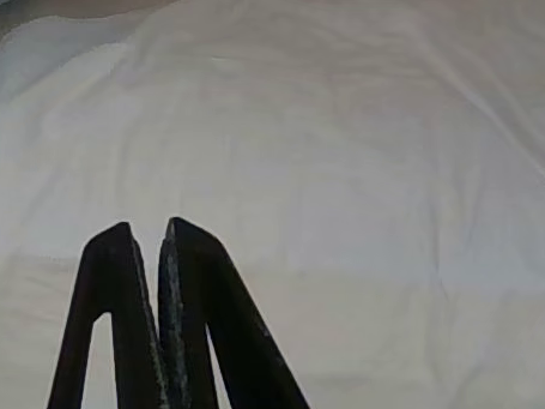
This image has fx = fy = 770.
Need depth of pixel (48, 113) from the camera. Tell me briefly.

Roughly 16.4 inches from the viewpoint.

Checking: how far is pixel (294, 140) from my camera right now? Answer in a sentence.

It's roughly 16.8 inches from the lens.

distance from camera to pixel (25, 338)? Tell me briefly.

15.4 inches, roughly.

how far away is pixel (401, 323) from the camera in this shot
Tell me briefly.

Estimated at 16.1 inches.

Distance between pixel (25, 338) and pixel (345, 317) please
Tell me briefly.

Somewhere around 6.5 inches.

